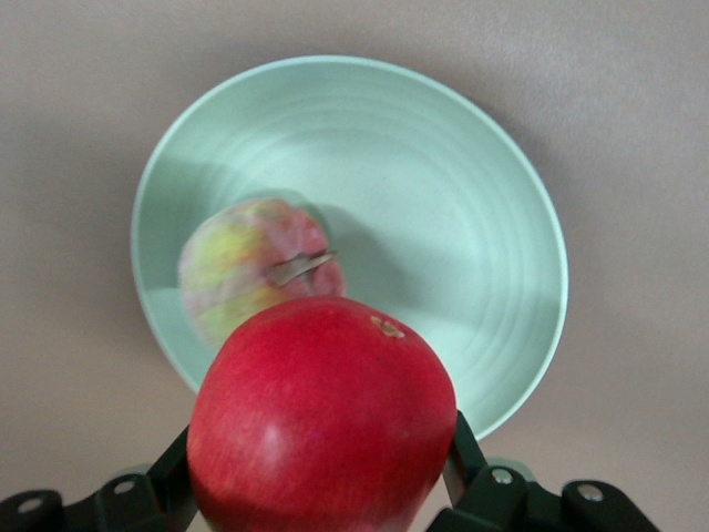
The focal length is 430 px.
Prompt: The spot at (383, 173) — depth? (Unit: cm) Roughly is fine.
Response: 21

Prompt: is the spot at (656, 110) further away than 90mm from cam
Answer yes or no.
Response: Yes.

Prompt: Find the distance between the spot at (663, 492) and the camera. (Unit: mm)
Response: 243

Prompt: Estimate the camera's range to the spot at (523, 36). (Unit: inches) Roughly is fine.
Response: 7

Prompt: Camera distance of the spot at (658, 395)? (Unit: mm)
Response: 223

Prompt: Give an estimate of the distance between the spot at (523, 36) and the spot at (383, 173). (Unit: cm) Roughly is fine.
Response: 8

